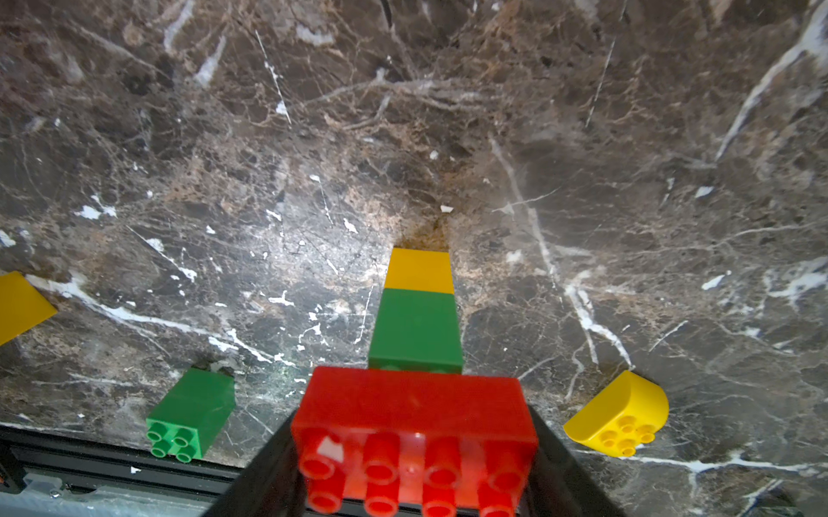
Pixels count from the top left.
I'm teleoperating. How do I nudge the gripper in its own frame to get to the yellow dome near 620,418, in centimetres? 13.2 centimetres right / 8.2 centimetres down / 6.1 centimetres forward
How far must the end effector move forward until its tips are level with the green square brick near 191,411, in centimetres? 6.2 centimetres
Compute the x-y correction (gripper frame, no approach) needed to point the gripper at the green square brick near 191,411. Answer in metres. 0.144 metres left / 0.079 metres down
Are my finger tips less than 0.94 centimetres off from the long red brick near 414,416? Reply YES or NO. NO
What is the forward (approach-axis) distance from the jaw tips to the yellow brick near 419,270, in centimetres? 6.0 centimetres
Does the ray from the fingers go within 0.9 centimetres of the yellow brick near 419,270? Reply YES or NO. NO
